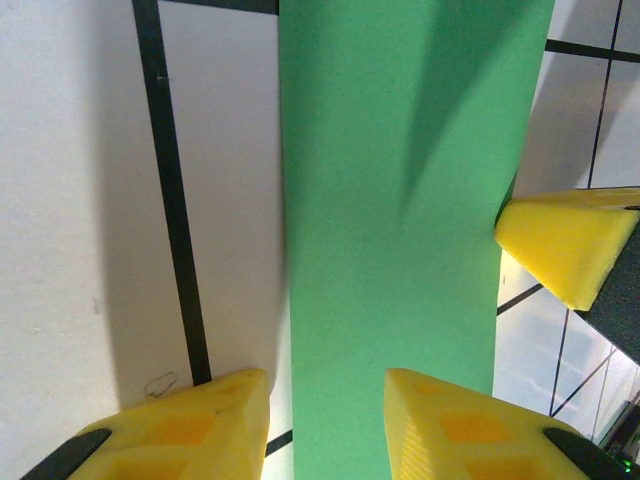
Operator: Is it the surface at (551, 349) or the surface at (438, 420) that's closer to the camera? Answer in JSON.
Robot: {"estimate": "surface at (438, 420)"}
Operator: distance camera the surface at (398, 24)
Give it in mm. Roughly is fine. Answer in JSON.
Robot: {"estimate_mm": 94}
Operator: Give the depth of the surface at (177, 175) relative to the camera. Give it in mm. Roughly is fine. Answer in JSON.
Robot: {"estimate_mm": 71}
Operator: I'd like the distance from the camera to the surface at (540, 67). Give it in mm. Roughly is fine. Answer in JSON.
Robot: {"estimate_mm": 138}
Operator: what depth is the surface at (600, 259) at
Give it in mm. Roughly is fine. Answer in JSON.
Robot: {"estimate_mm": 114}
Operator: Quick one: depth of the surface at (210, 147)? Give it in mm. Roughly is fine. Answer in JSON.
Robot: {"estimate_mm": 73}
